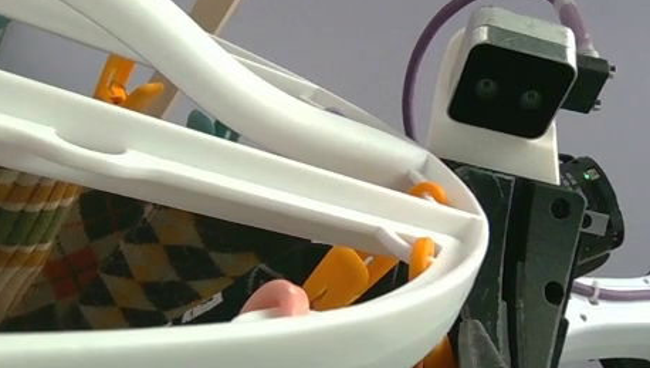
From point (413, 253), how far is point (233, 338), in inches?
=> 2.5
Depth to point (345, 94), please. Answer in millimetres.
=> 809
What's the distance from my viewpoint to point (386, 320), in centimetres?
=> 9.7
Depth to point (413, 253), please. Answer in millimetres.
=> 135
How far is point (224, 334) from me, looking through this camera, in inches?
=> 3.2
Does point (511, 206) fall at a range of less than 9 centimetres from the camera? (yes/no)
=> No.
